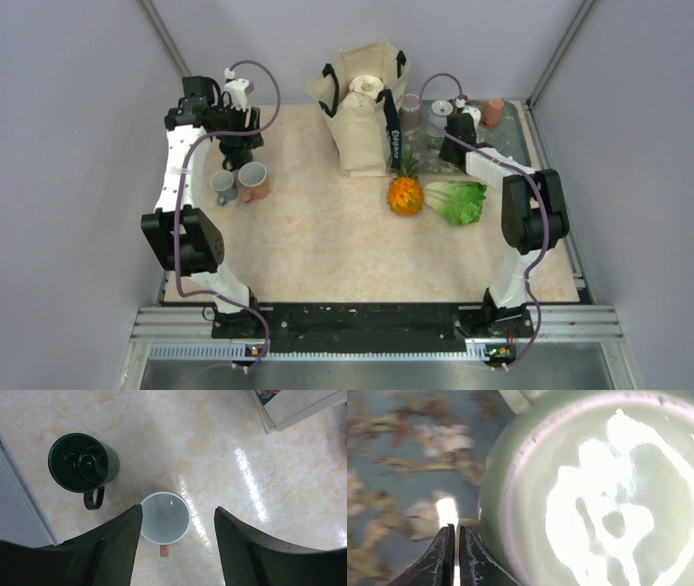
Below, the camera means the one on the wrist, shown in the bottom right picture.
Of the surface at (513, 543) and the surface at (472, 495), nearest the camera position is the surface at (513, 543).
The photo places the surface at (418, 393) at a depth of 19 cm.
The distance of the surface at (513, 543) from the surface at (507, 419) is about 9 cm.
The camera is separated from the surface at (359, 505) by 20 cm.
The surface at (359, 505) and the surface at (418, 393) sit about 7 cm from each other.
